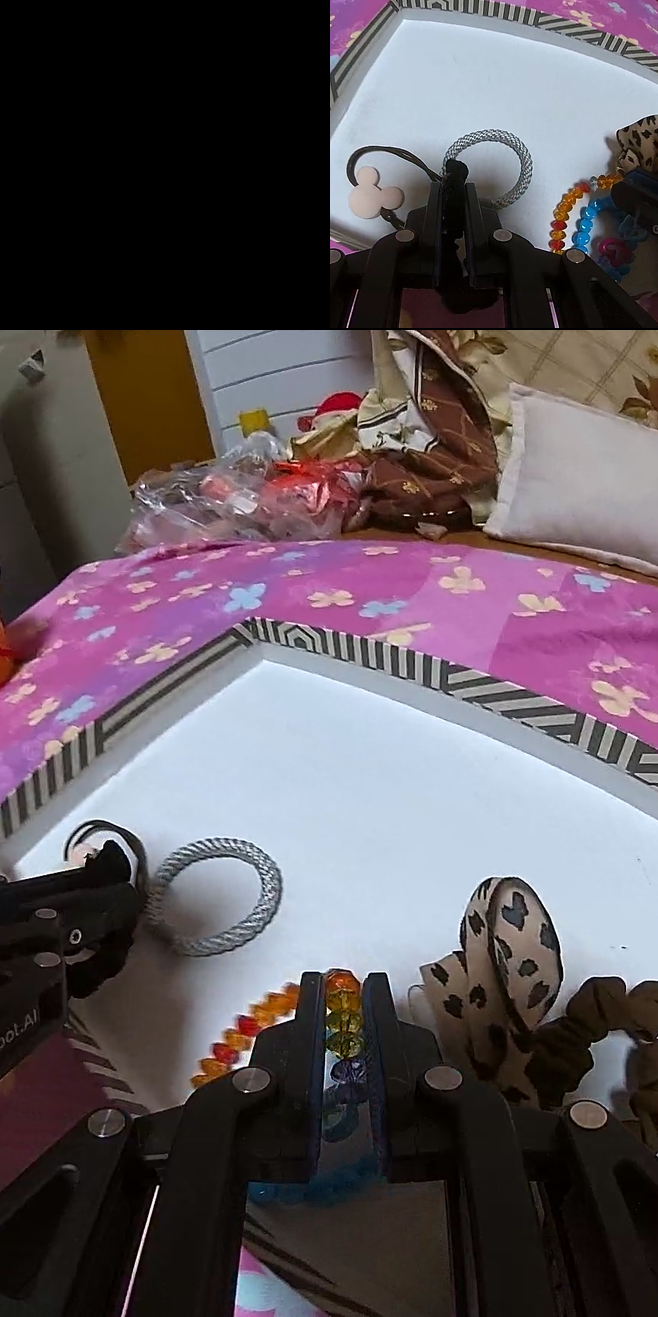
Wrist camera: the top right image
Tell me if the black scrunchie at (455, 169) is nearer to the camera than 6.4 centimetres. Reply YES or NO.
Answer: NO
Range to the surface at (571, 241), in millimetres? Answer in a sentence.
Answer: The camera sees the surface at (571, 241) at a depth of 150 millimetres.
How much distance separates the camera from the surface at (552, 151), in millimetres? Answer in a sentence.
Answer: The estimated depth of the surface at (552, 151) from the camera is 174 millimetres.
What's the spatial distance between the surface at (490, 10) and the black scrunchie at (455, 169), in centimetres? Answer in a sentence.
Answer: distance from the surface at (490, 10) to the black scrunchie at (455, 169) is roughly 17.1 centimetres
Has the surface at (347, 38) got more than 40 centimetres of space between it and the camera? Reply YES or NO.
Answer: NO
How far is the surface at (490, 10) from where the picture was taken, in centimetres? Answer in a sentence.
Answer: The surface at (490, 10) has a depth from the camera of 19.7 centimetres.
